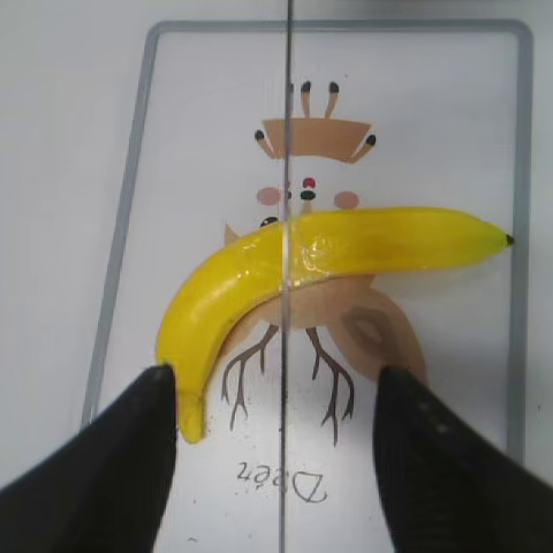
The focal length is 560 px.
**How much reach is still needed along the approach axis to get level with the blade @ (x=287, y=114), in m? Just the number.**
0.233

**How much do the fingers need to go left or right to get in line with the blade @ (x=287, y=114), in m? Just the number. Count left as positive.**
-0.010

